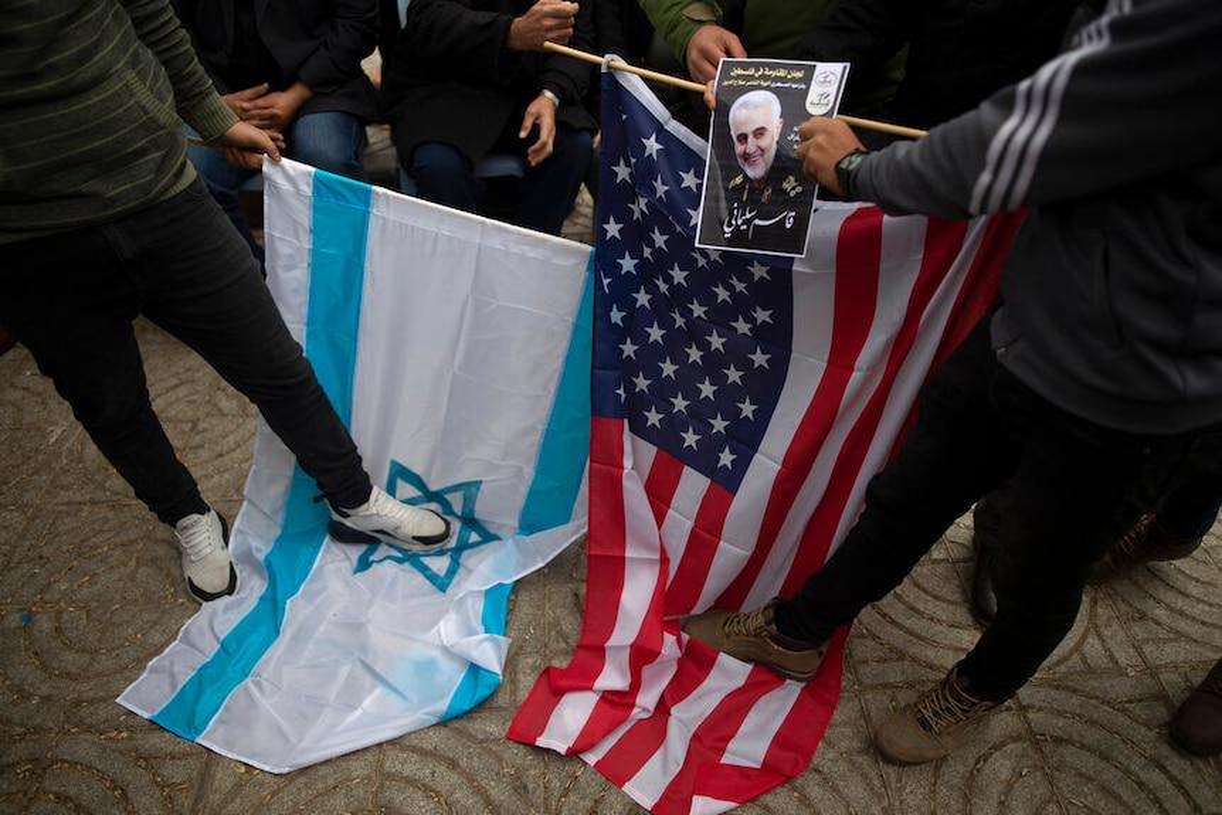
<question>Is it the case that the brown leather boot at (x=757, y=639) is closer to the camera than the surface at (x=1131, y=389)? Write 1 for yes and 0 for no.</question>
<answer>0</answer>
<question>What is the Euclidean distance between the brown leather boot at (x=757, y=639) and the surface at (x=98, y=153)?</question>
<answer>approximately 1.45 m</answer>
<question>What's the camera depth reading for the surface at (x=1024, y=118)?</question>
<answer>approximately 1.15 m</answer>
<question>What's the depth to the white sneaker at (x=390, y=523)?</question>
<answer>approximately 2.11 m</answer>
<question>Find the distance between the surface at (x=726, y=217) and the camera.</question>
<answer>approximately 1.64 m</answer>
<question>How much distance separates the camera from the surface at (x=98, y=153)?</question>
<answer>approximately 1.50 m</answer>
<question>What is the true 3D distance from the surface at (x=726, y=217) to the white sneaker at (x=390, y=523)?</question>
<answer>approximately 1.01 m</answer>
